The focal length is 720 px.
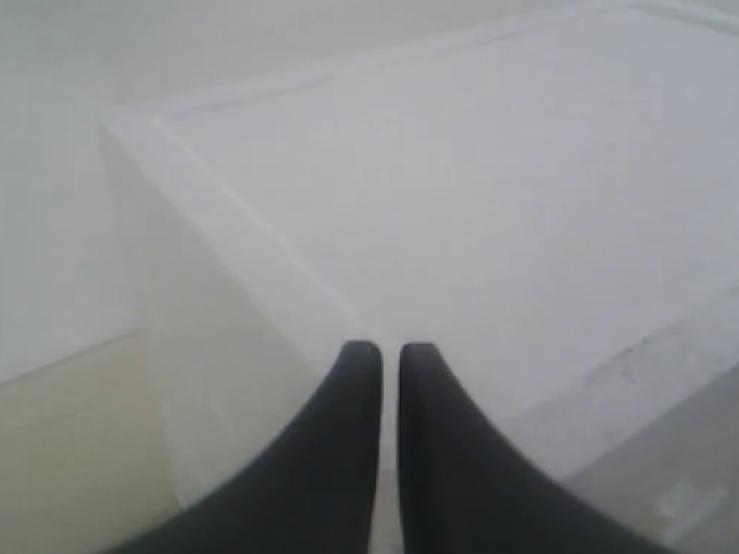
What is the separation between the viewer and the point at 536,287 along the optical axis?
0.722 ft

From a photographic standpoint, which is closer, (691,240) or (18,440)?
(691,240)

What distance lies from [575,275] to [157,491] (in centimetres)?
26.4

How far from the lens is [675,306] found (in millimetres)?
209

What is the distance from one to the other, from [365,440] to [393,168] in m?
0.212

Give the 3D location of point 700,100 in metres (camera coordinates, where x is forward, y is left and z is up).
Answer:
(0.329, -0.155, 0.082)

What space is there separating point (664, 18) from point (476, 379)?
0.352 metres

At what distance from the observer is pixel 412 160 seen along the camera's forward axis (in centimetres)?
29.5

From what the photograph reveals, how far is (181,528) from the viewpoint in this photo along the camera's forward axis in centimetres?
6.6

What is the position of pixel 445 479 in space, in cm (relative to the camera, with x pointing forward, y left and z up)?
(7.6, -0.8, -2.1)

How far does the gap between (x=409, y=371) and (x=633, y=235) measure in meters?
0.161

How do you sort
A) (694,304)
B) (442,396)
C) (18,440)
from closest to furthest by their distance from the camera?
(442,396) → (694,304) → (18,440)

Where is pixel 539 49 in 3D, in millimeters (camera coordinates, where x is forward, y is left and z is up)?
(405, -98, 131)

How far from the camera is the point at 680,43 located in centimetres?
39.7

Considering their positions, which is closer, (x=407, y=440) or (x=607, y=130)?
(x=407, y=440)

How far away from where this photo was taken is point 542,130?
31.4cm

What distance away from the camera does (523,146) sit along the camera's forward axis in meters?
0.302

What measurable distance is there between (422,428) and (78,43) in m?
0.329

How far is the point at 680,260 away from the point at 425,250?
0.082m

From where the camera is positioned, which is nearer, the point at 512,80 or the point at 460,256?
the point at 460,256

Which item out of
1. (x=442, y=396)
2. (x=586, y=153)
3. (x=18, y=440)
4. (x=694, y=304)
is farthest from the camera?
(x=18, y=440)

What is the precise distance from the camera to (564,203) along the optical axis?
26.1 centimetres

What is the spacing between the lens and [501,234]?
0.810 feet
